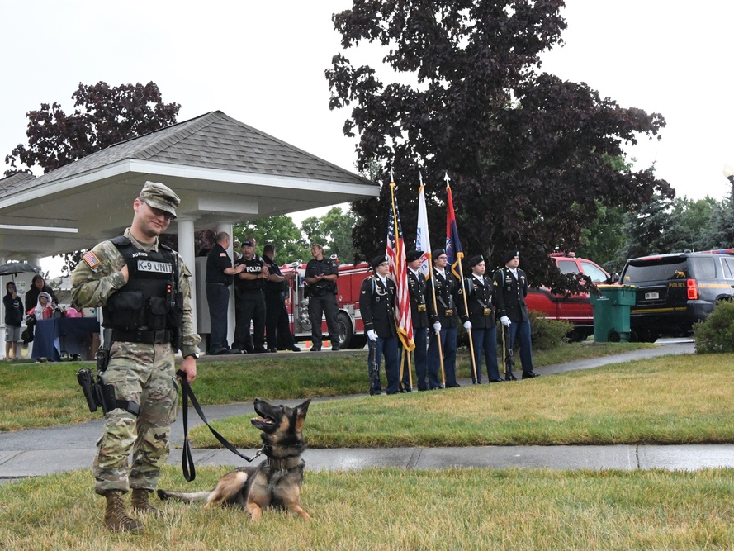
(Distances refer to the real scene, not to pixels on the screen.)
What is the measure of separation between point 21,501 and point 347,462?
2.75m

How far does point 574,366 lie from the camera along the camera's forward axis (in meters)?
15.9

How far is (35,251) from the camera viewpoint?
77.5 ft

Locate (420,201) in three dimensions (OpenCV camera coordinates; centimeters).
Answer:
(89, -124, 1510)

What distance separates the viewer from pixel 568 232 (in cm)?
1796

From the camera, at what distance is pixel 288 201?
17.5m

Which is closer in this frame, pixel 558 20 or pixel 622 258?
pixel 558 20

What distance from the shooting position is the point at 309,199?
1732 cm

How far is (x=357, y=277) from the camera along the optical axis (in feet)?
77.6

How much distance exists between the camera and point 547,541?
462 cm

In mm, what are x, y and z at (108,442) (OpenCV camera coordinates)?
(-1502, 969, 5250)

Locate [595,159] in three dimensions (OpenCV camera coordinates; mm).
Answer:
(4254, -2151, 16905)

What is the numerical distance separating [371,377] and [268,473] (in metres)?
7.89

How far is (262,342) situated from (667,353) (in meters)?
7.48

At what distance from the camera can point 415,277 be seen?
1384 centimetres

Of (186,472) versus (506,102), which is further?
(506,102)

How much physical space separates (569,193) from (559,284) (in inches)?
79.6

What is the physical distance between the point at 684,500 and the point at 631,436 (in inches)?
101

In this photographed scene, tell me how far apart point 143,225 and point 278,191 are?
10814mm

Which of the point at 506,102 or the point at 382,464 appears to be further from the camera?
the point at 506,102

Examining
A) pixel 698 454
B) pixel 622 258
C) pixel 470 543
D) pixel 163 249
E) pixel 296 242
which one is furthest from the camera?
pixel 296 242

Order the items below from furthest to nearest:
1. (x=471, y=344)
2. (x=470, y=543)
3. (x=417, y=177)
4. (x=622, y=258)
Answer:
(x=622, y=258), (x=417, y=177), (x=471, y=344), (x=470, y=543)

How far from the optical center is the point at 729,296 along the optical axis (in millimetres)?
19975
